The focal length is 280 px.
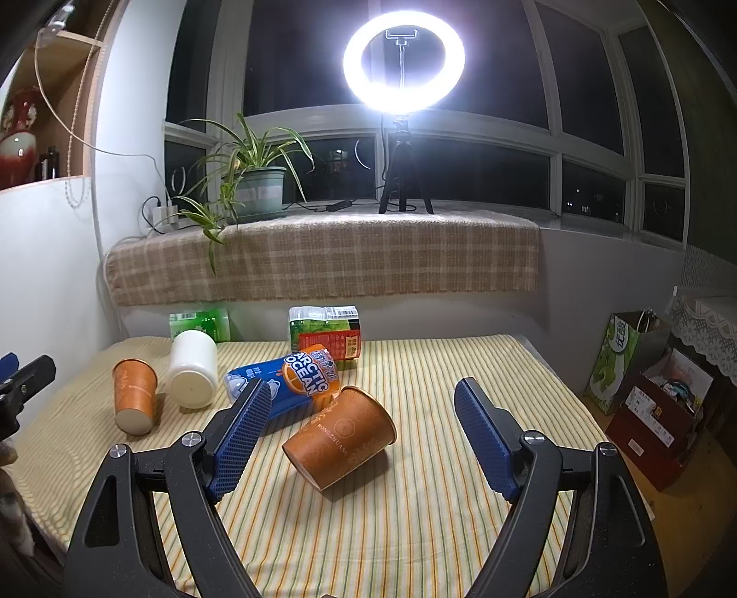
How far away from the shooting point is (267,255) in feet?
1.476

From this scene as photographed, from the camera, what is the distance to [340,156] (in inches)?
42.45

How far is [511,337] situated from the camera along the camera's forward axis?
440 millimetres

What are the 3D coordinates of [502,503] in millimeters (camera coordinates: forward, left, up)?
(177, -120, -170)

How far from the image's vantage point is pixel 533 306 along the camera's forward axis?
494 mm

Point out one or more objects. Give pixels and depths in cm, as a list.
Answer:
- blue Arctic Ocean bottle (286, 384): 27.9 cm
- plaid-covered sill (323, 258): 45.1 cm
- red-green labelled bottle (325, 331): 35.8 cm

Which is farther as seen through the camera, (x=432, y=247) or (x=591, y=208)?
(x=591, y=208)

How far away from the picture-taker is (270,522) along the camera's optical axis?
0.565ft

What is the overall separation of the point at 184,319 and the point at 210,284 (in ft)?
0.272

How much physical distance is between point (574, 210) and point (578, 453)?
1.563 meters

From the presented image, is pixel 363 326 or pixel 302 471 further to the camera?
pixel 363 326

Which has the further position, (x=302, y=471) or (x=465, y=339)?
(x=465, y=339)

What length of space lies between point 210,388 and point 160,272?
318 mm

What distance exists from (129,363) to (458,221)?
52.9cm

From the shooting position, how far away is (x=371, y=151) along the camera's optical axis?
1064mm

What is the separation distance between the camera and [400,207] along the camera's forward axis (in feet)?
1.889

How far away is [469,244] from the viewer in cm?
44.4

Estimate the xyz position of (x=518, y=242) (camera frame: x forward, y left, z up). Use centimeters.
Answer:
(43.9, -27.4, 11.1)
